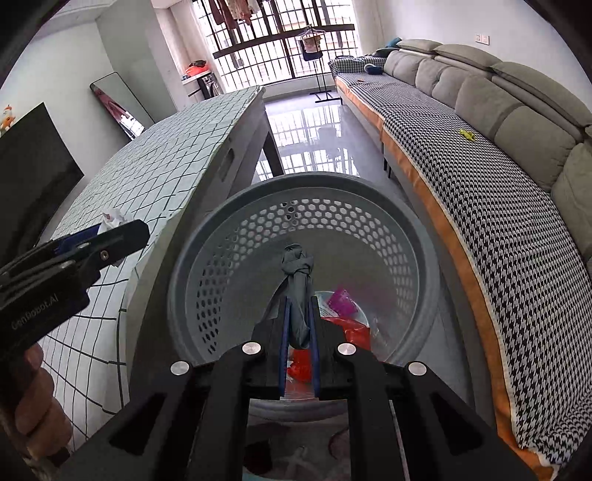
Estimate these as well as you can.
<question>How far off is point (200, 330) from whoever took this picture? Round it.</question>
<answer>Its depth is about 22 centimeters.</answer>
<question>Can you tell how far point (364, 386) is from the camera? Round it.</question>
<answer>Roughly 6 centimeters.</answer>
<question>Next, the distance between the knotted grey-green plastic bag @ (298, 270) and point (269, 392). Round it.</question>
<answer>It comes to 8 centimeters.</answer>
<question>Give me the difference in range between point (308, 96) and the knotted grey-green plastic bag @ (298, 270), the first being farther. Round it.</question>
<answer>Estimated 273 centimeters.</answer>
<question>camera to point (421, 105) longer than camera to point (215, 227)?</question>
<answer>Yes</answer>
